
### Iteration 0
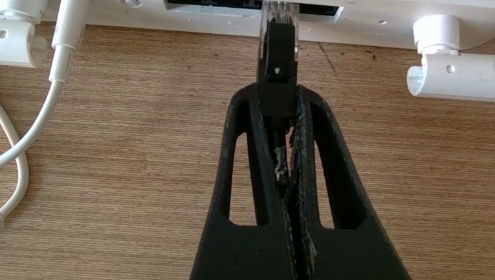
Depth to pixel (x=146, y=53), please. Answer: 16.5 centimetres

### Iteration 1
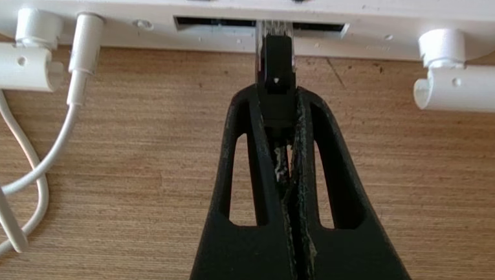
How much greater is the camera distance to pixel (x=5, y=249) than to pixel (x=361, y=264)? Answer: 7.5 centimetres
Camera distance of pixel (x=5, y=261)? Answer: 15.4 centimetres
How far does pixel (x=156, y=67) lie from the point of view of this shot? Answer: 17.1 centimetres

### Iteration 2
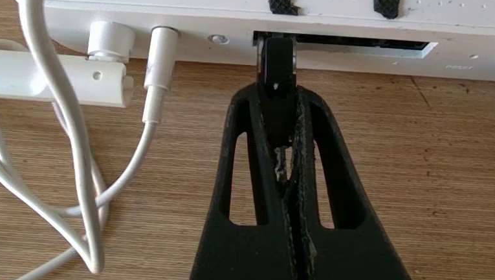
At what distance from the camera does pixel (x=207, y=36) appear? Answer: 14.4 centimetres
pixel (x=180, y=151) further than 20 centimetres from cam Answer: Nope
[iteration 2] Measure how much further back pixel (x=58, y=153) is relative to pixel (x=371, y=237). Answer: 7.4 centimetres
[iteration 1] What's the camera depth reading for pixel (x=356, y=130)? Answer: 16.7 centimetres
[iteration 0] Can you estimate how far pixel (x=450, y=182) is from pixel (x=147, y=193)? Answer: 11.3 centimetres
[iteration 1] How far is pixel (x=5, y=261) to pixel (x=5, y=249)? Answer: 0.5 centimetres
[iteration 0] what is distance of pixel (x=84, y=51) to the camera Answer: 16.4 centimetres
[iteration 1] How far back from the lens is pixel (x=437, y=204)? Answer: 16.1 centimetres
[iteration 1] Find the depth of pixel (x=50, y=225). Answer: 15.7 centimetres
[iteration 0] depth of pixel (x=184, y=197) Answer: 15.4 centimetres
